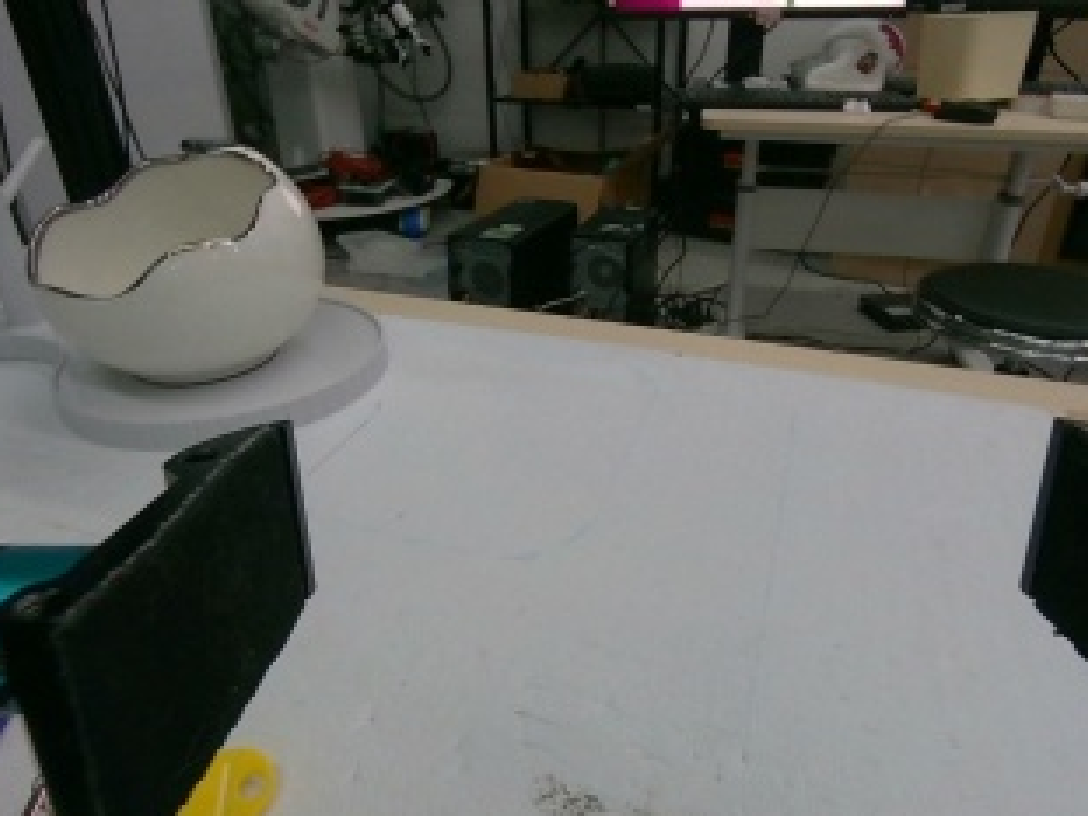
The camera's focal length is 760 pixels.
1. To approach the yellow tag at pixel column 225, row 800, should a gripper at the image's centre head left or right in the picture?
left
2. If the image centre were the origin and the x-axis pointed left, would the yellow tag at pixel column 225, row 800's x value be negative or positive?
positive
